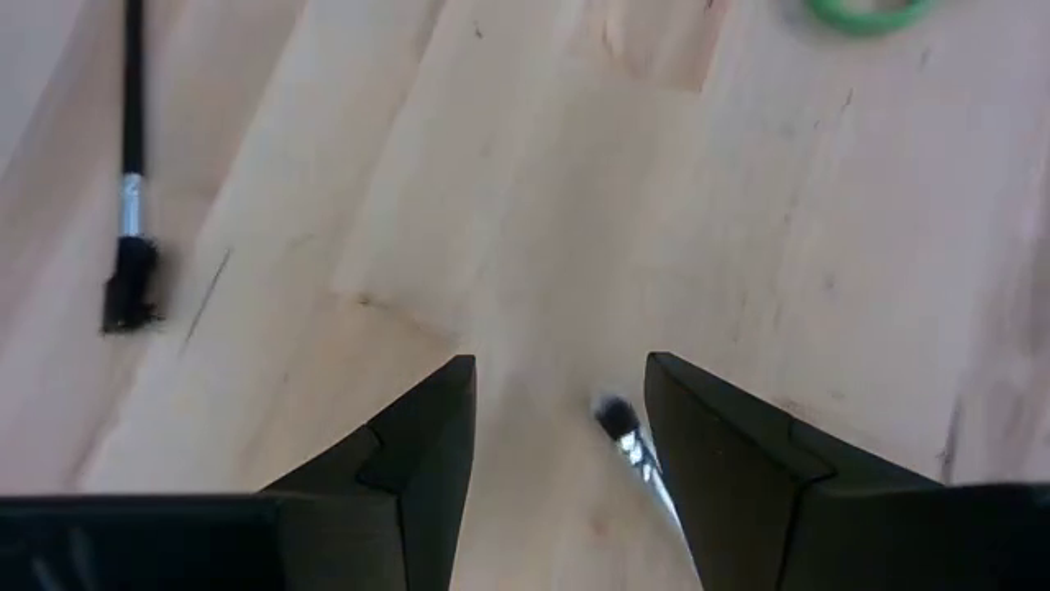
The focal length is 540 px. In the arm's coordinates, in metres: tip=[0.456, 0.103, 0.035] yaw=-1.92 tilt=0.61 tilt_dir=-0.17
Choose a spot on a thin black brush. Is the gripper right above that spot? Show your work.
Thin black brush: pixel (128, 312)
Spot straight below the gripper: (580, 392)
Error right in the picture ≈ -0.132 m
Error up in the picture ≈ 0.022 m
Picture right, in the arm's axes = (cos(yaw), sin(yaw)) = (cos(-1.92), sin(-1.92)) = (-0.342, -0.940)
Picture up, in the arm's axes = (-sin(yaw), cos(yaw)) = (0.940, -0.342)
Move = error right * picture right + error up * picture up = -0.132 * (-0.342, -0.940) + 0.022 * (0.940, -0.342) = (0.066, 0.117) m
Goal = tip + move = (0.456, 0.103) + (0.066, 0.117) = (0.522, 0.220) m
Length of the move = sqrt(0.066^2 + 0.117^2) = 0.134 m
Lined up (within 0.02 m)? 0.134 >= 0.02, so no
